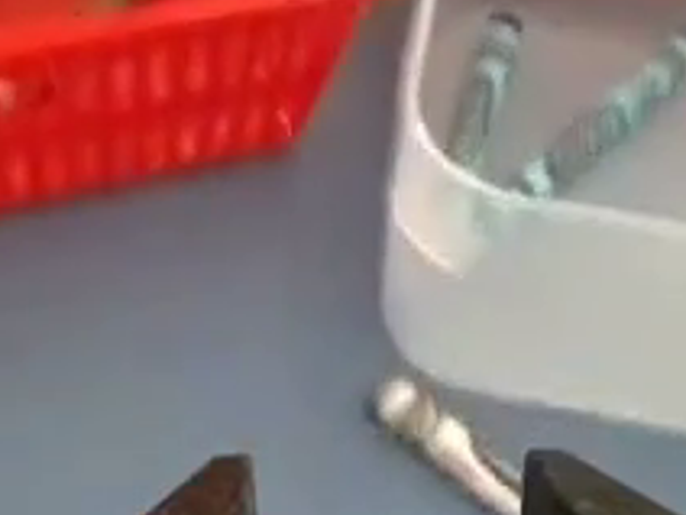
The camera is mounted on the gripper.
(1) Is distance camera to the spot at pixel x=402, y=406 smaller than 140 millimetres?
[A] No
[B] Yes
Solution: A
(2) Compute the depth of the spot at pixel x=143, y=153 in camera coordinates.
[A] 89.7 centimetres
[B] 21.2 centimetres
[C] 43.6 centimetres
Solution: B
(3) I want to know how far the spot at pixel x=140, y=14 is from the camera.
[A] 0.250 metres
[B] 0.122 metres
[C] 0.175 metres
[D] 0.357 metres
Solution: C
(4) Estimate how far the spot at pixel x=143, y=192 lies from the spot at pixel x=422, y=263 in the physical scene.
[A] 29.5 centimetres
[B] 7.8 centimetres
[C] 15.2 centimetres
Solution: B
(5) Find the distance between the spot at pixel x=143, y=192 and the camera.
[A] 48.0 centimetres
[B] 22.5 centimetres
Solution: B
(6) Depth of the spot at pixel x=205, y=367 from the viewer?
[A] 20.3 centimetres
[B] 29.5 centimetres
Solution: A
